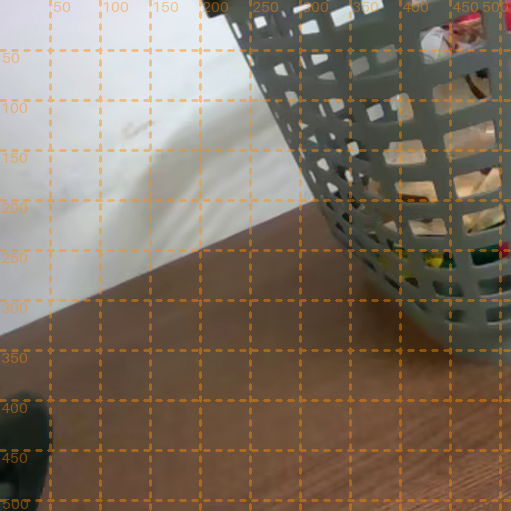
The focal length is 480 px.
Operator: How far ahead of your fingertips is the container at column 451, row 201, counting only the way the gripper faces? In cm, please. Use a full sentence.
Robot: Measured along the approach axis, the fingertips are short of the container at column 451, row 201 by 15 centimeters.
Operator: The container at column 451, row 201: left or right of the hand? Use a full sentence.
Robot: To grasp the container at column 451, row 201, the jaws have to slide right.
